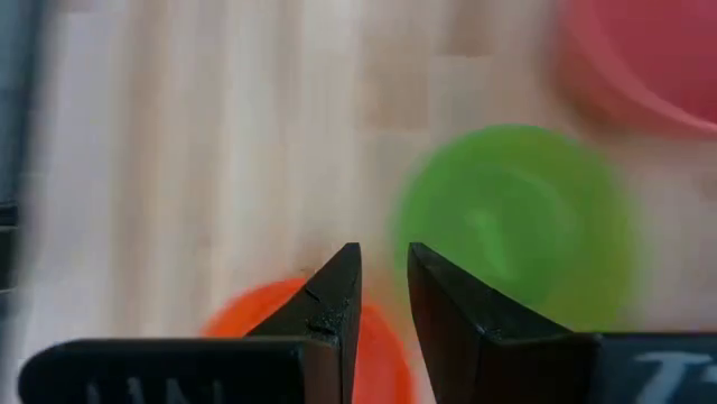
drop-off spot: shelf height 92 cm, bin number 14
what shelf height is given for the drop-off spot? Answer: 92 cm
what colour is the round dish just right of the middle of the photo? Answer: bright green
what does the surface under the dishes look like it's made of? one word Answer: wood
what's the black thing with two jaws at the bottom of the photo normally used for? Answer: it's used for grabbing and holding objects.
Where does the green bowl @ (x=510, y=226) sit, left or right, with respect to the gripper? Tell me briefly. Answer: The green bowl @ (x=510, y=226) is positioned to the gripper's right.
